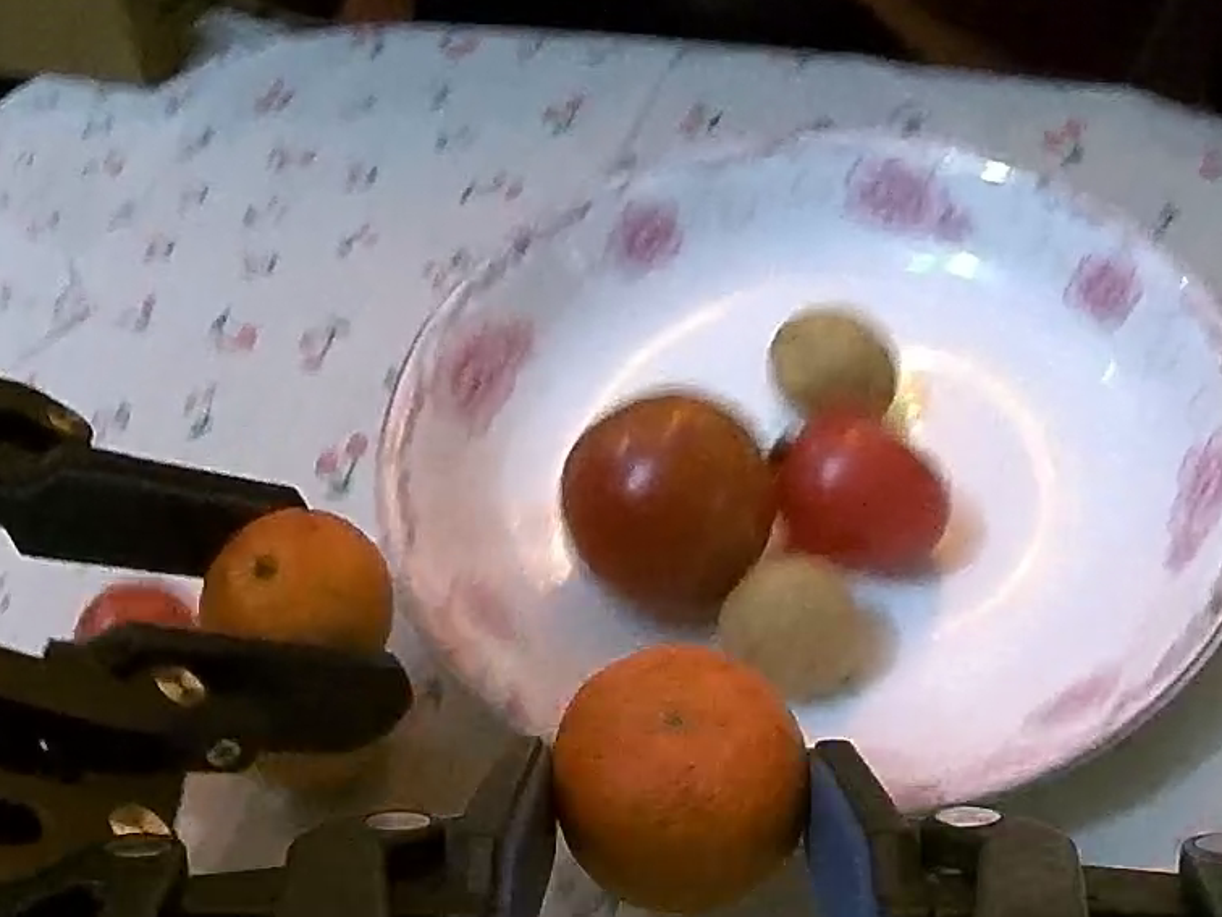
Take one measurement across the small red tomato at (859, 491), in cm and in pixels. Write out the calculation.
True size ≈ 3.4 cm
Edge pixels: (781, 464), (946, 521)
Size in pixels = √((946 − 781)² + (521 − 464)²) = 175 px
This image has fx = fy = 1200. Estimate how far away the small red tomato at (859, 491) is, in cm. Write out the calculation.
Depth = focal length × true size / size in pixels = 1200 × 3.4 / 175 = 23.3 cm
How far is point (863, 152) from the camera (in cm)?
29.2
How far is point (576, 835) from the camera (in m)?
0.139
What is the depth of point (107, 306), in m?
0.329
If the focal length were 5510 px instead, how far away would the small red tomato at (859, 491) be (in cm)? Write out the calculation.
Depth = focal length × true size / size in pixels = 5510 × 3.4 / 175 = 107.1 cm
